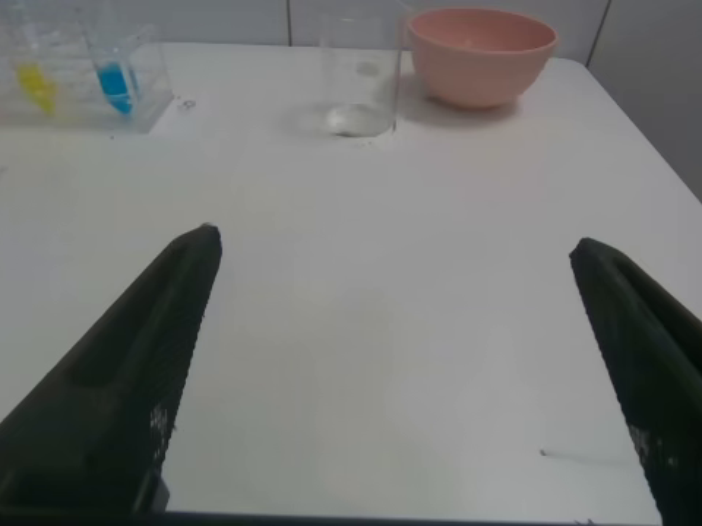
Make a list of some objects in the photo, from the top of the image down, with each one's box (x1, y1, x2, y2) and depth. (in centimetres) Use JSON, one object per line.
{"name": "clear glass cup", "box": [320, 0, 404, 137], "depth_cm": 41.0}
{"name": "clear test tube", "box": [80, 0, 140, 115], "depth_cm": 41.6}
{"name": "pink bowl", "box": [408, 7, 557, 108], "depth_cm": 42.7}

